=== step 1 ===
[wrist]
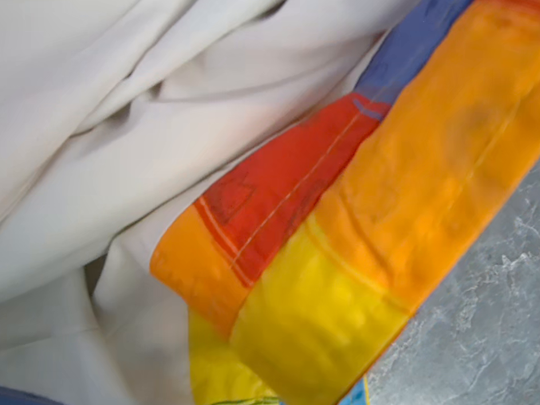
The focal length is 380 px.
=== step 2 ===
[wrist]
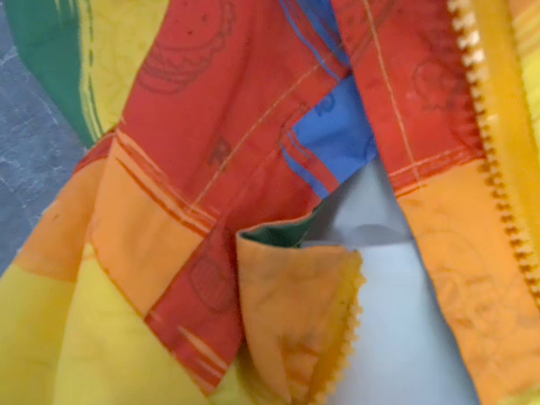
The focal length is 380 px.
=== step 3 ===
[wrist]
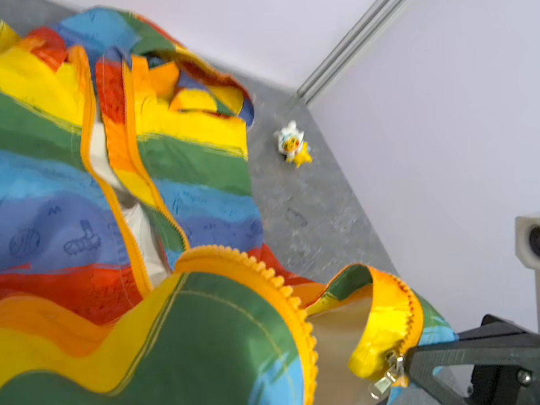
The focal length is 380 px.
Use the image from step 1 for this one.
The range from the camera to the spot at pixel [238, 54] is 13.8 cm.
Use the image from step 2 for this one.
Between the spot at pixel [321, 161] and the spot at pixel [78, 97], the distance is 8.2 cm.
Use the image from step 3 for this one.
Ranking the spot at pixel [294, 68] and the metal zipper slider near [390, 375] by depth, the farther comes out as the spot at pixel [294, 68].
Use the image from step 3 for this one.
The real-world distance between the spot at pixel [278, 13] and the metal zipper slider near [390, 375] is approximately 64.3 cm.
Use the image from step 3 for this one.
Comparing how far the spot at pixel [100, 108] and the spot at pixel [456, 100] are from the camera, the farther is the spot at pixel [456, 100].
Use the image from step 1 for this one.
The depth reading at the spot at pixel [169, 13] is 14.7 cm.
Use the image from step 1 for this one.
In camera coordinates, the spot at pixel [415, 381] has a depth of 18.5 cm.
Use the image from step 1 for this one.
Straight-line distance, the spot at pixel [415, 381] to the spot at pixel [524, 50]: 15.2 cm.
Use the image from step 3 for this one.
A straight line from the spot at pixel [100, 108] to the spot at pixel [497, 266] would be 65.2 cm long.
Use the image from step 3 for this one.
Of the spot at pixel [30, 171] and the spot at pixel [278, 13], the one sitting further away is the spot at pixel [278, 13].
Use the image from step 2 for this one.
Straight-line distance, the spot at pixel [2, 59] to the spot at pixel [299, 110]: 14.1 cm.
